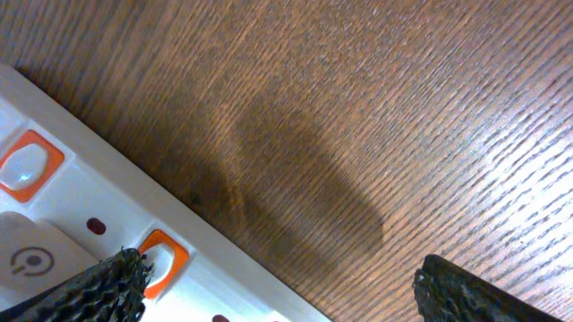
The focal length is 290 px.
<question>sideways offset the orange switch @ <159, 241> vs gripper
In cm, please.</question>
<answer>4.3 cm left</answer>
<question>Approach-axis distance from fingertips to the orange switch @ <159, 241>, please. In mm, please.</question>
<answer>7 mm</answer>
